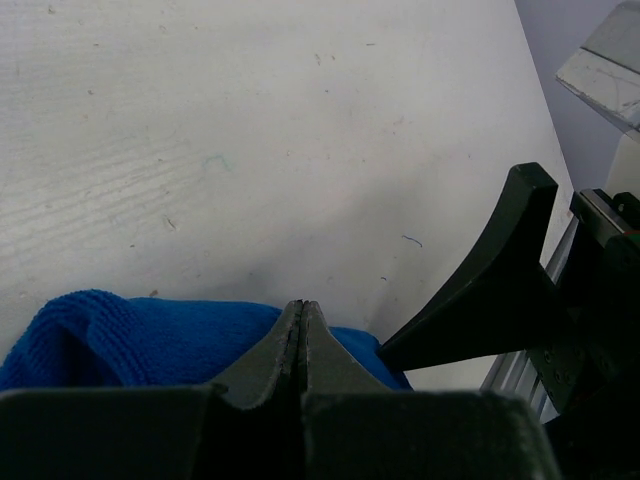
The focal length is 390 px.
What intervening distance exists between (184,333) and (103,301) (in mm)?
26

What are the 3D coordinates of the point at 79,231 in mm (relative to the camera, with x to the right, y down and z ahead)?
(-88, -4, 137)

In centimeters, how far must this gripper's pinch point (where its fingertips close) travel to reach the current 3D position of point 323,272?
6.5

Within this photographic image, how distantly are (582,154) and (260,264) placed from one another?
63.7cm

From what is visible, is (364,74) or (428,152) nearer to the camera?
(364,74)

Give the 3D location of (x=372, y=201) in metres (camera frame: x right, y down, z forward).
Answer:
(0.030, -0.027, 0.251)

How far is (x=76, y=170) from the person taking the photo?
13.9cm

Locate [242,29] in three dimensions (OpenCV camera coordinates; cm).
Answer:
(-4.4, -11.2, 20.2)

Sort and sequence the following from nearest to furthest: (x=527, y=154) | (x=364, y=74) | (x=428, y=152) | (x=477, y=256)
1. (x=477, y=256)
2. (x=364, y=74)
3. (x=428, y=152)
4. (x=527, y=154)

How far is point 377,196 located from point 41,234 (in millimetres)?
183

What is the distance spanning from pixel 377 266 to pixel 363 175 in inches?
2.31

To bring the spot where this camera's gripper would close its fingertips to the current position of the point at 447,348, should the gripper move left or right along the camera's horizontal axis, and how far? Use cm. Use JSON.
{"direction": "right", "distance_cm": 6.9}

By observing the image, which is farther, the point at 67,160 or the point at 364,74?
the point at 364,74

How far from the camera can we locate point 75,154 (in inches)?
5.51

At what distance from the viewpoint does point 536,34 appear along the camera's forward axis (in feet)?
1.914

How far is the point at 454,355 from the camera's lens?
0.197 metres

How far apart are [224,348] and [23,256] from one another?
0.071 m

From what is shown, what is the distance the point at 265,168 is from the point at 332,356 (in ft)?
0.420

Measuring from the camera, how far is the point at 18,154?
0.421ft

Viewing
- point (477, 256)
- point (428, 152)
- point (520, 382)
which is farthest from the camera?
point (520, 382)

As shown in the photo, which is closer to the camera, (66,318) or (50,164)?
(66,318)

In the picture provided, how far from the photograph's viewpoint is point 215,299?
0.167 metres

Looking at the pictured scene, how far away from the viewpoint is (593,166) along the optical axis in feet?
2.029

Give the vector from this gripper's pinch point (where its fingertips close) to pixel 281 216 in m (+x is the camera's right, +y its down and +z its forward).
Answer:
(-0.015, -0.038, 0.051)

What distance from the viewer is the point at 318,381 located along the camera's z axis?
7.7 cm

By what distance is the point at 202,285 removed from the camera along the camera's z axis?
0.165 metres

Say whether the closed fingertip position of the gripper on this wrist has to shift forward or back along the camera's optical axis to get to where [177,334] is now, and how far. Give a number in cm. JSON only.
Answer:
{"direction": "back", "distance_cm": 2.5}
